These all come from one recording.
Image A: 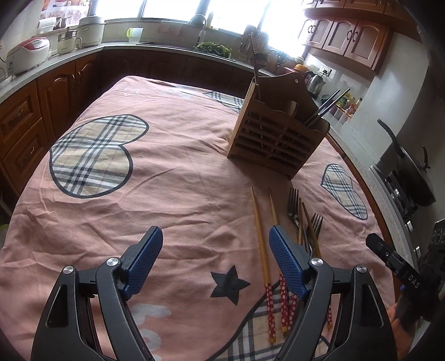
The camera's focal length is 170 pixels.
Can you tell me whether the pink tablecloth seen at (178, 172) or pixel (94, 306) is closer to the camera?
Pixel (94, 306).
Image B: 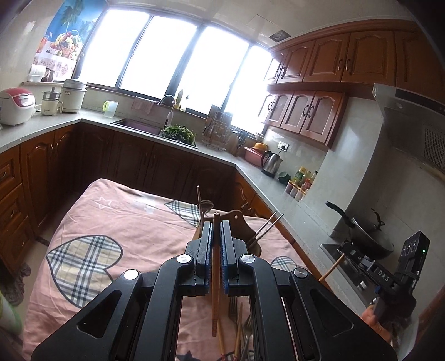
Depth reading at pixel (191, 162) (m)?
1.402 m.
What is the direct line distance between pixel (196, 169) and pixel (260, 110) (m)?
1.104 m.
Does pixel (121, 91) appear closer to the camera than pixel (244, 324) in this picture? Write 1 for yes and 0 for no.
0
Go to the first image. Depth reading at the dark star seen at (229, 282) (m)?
0.159 m.
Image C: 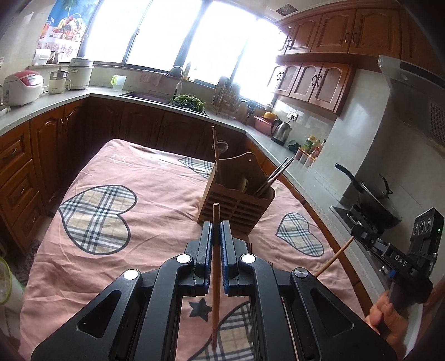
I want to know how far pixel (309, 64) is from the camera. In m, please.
1.062 m.
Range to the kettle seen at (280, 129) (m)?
1.509 m.
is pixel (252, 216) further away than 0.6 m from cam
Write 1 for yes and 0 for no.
0
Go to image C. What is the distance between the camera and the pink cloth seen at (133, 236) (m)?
0.293 m.
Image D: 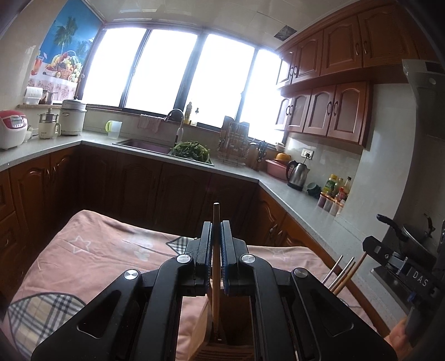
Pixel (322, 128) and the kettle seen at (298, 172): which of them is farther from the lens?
The kettle seen at (298, 172).
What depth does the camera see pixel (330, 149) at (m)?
1.202 m.
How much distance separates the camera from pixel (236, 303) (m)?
0.158 m.
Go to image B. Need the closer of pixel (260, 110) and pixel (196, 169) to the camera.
Pixel (196, 169).
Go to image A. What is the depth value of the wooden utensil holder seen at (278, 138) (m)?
0.264 m.
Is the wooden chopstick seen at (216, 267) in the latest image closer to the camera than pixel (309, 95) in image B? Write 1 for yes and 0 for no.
1
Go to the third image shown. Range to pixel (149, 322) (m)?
0.041 m.
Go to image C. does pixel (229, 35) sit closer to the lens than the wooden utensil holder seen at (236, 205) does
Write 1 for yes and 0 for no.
0
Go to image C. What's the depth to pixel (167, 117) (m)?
1.274 m.
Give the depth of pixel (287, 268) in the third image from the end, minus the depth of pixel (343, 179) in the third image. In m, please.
-0.295 m.
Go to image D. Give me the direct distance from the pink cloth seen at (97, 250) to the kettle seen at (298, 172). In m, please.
1.421 m.
